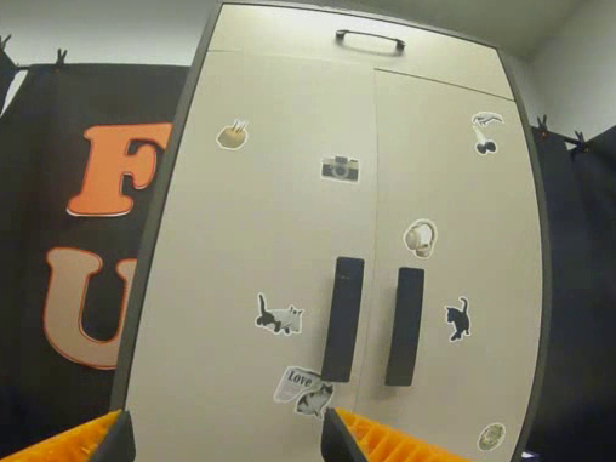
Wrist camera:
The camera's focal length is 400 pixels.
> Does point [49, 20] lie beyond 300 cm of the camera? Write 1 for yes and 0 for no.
0
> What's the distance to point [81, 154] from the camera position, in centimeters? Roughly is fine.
Estimated at 91 cm.
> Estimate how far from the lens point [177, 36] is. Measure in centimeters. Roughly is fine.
Roughly 127 cm from the viewpoint.
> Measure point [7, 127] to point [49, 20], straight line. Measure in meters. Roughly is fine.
That's roughly 0.77 m.
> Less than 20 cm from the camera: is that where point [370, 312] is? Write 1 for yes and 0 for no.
0
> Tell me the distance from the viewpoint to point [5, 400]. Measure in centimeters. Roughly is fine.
Estimated at 70 cm.
